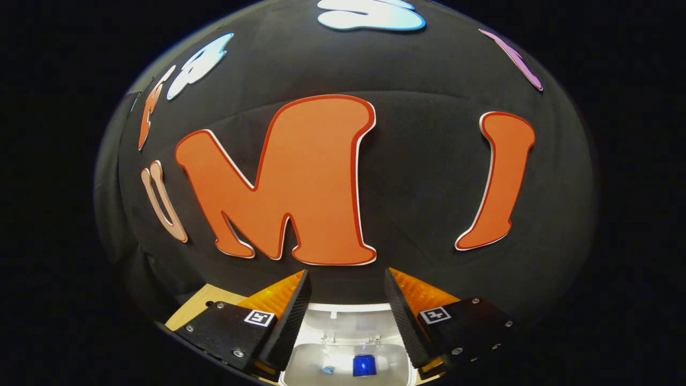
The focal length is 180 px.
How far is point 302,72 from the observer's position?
153mm

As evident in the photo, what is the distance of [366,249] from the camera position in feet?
0.84

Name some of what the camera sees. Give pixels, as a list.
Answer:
- bin (343, 351)

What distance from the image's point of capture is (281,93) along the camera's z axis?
0.17m

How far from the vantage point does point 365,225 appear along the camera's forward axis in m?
0.24

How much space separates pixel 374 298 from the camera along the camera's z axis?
0.36 m

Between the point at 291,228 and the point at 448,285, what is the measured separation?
16.88 inches

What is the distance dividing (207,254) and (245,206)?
31.0 centimetres

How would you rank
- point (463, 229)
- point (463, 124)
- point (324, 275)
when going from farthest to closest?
point (324, 275), point (463, 229), point (463, 124)

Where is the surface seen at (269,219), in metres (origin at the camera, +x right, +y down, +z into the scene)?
(-0.112, 0.037, 0.240)

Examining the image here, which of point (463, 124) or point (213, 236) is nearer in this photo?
point (463, 124)

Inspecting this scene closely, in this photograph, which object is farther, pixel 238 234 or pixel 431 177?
pixel 238 234

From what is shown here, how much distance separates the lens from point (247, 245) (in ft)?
0.91

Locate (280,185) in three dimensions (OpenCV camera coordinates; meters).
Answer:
(-0.084, -0.018, 0.213)

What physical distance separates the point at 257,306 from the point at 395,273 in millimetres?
110

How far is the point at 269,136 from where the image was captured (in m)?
0.19

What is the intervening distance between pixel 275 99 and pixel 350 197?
17.4 centimetres

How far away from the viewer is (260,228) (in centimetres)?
25.0
